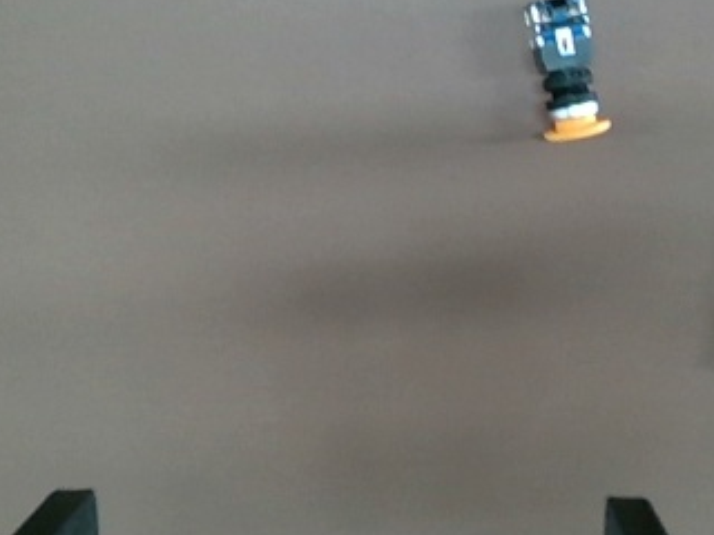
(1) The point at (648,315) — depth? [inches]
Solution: 21.5
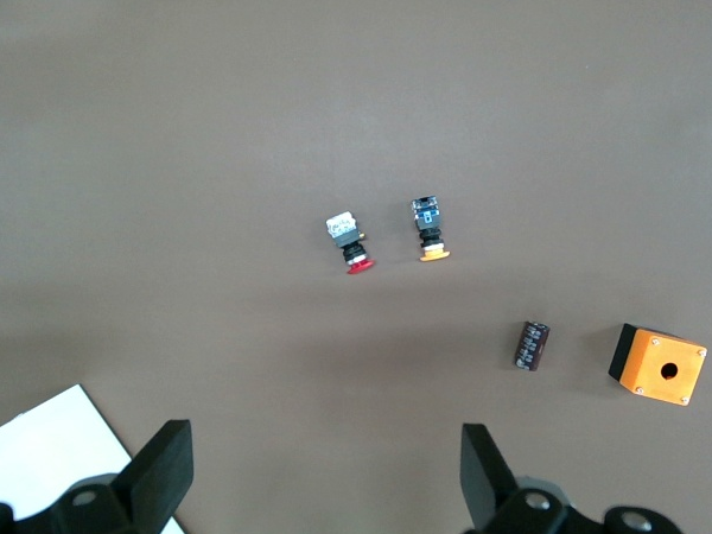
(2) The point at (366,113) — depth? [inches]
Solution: 23.5
